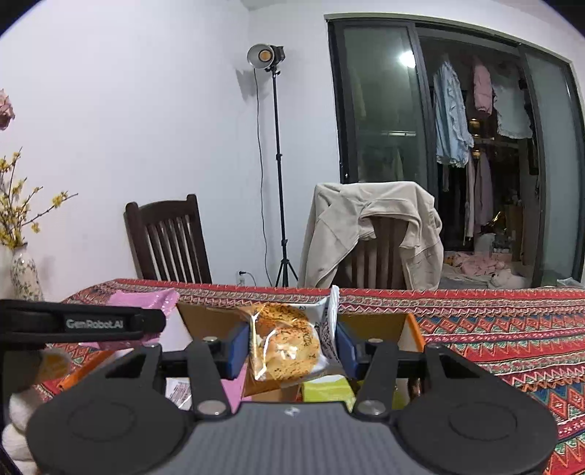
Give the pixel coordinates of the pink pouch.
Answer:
(143, 300)

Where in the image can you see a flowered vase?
(26, 274)

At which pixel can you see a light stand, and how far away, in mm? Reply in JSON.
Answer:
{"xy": [280, 182], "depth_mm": 1715}

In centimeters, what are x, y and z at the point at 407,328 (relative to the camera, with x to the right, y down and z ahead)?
(13.3, 7.5, 29.3)

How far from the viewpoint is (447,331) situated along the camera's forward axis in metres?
0.369

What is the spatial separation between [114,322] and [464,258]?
3.500 m

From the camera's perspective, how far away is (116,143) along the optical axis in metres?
0.700

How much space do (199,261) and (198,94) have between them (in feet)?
2.747

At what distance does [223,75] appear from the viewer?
129.0 cm

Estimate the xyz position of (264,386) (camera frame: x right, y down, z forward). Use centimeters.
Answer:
(-1.3, 5.5, 11.4)

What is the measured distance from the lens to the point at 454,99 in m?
1.787

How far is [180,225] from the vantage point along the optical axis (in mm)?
1050

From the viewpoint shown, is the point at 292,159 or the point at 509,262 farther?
the point at 509,262

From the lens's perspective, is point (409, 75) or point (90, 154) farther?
point (409, 75)

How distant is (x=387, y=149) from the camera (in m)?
1.751

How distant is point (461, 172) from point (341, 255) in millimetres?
2421

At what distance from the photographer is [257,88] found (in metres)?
1.546

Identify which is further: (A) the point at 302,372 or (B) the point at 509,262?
(B) the point at 509,262

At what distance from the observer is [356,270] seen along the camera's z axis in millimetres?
1122

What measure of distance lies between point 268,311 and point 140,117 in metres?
1.023
